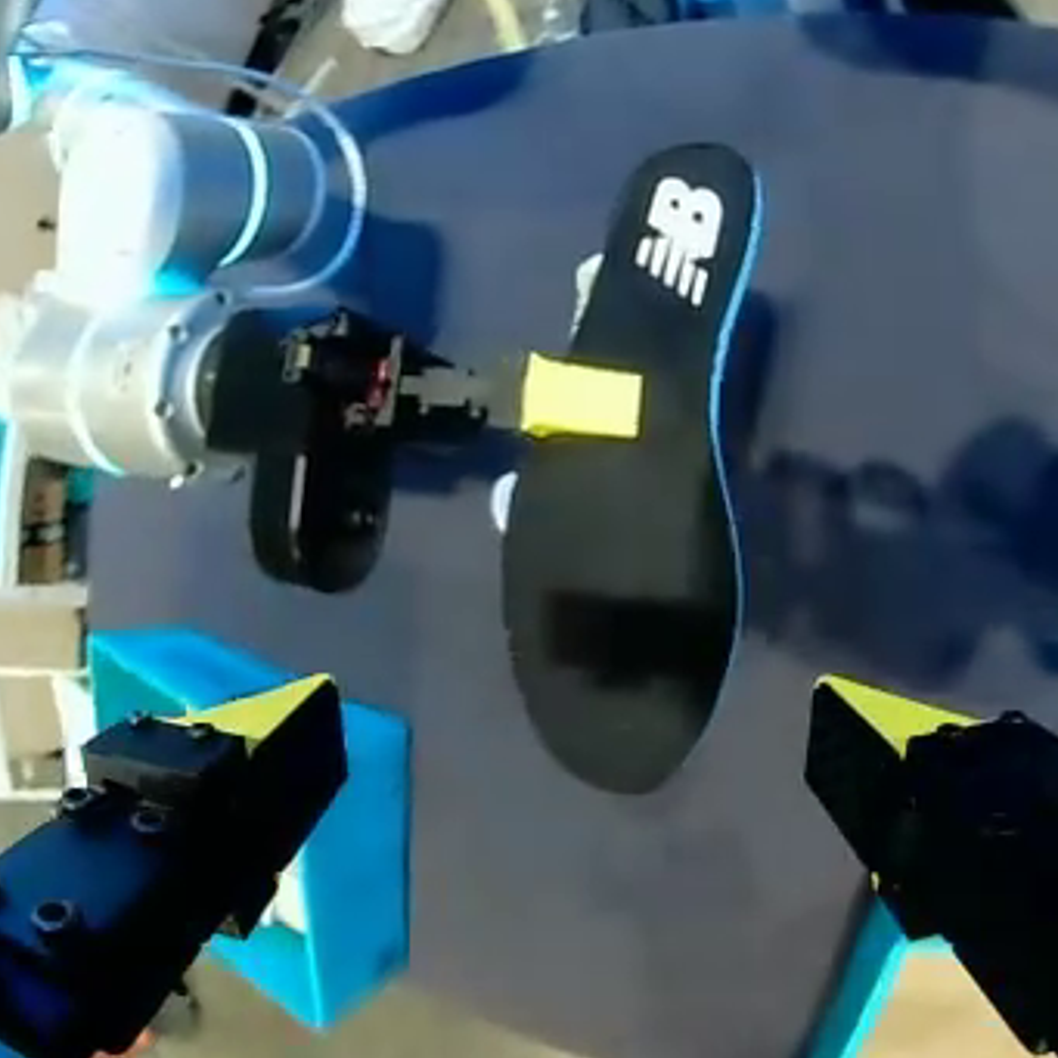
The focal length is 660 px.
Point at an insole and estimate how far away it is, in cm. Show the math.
Location: (634, 488)
Opposite edges: (519, 460), (724, 471)
Apparent size = sqrt((724 - 519)**2 + (471 - 460)**2) = 205 px
True size ~ 7.5 cm
Distance = focal length * true size / apparent size = 660 * 7.5 / 205 = 24.1 cm
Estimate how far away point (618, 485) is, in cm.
22.8
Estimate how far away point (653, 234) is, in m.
0.250
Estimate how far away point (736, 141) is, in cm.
47.2
